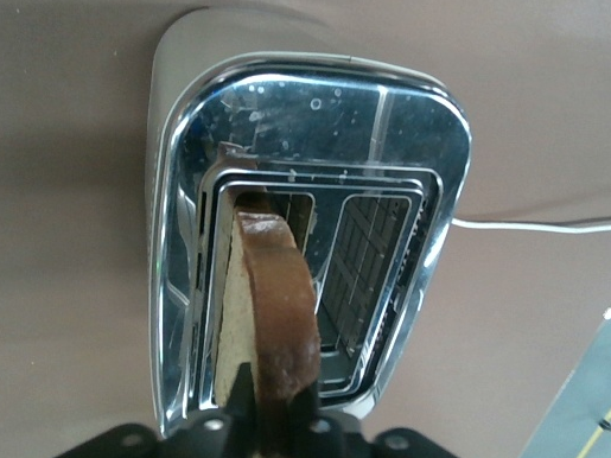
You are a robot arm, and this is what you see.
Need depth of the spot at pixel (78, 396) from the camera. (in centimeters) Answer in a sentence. The spot at pixel (78, 396) sits about 46.9 centimetres away.
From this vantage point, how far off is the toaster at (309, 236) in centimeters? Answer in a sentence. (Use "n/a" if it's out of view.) It's roughly 22.4 centimetres from the lens.
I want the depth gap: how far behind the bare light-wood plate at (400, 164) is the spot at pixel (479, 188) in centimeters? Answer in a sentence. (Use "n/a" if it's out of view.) n/a
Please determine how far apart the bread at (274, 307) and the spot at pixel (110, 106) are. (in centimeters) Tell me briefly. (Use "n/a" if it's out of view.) Straight line: 26.7 centimetres.
